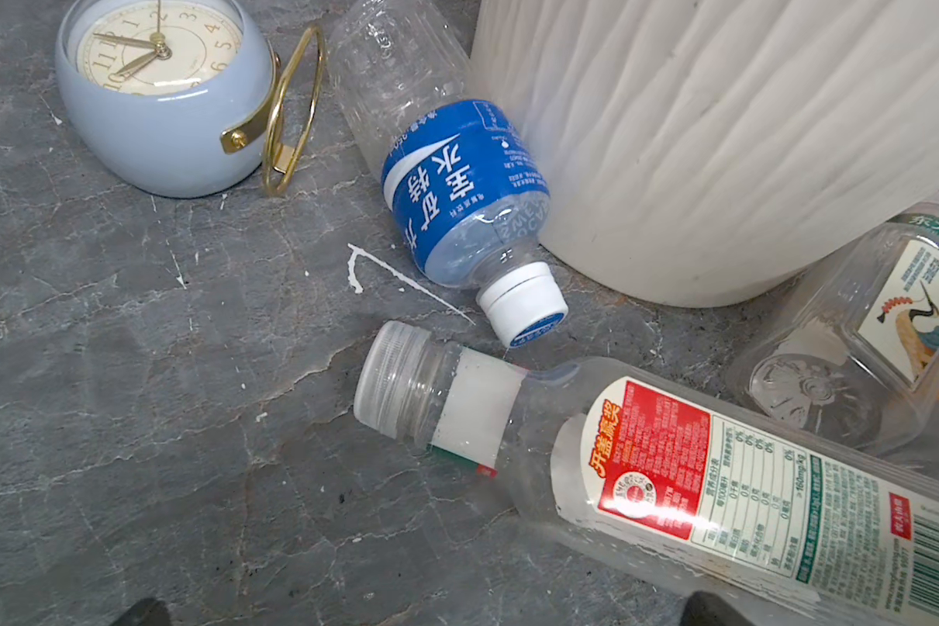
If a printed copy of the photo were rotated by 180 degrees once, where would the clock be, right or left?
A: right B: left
A

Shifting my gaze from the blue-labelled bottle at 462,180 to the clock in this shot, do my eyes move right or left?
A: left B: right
A

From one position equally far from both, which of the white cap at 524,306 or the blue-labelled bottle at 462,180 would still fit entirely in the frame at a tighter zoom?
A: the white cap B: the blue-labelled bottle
A

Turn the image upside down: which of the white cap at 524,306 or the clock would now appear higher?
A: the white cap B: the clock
A

